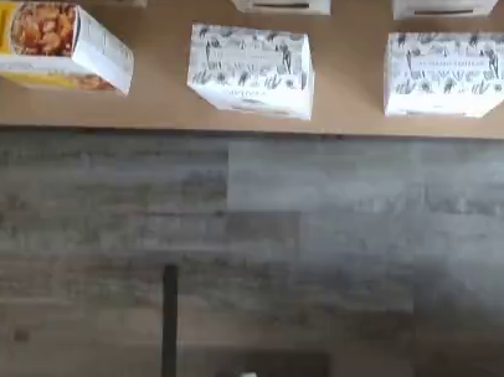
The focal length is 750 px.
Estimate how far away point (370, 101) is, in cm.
95.7
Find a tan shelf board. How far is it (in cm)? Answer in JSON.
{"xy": [348, 41], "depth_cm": 97.4}
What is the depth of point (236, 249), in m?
1.00
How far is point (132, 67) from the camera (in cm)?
98.4
